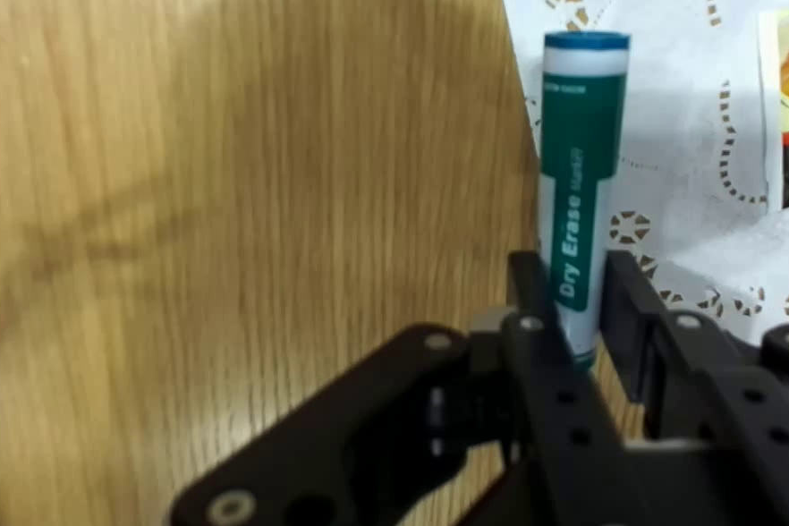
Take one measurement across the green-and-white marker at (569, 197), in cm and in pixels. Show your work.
Physical size ≈ 1.5 cm
Opposite edges: (540, 195), (608, 200)
Apparent size = √((608 − 540)² + (200 − 195)²) = 68 px
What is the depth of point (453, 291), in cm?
20.4
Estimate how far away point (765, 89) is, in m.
0.188
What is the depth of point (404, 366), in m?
0.112
